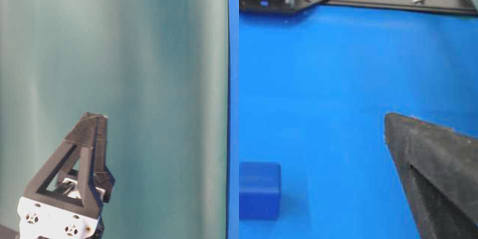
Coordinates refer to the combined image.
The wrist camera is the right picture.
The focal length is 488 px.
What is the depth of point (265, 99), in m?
0.567
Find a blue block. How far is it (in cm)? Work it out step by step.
Pixel: (258, 191)
Opposite edges: (258, 162), (258, 219)
Span in the image = 219 - 162 = 57 px
True span: about 5.0 cm
Depth = focal length * true span / span in the image = 488 * 5.0 / 57 = 42.8 cm
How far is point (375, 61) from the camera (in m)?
0.654
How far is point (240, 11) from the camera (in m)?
0.709
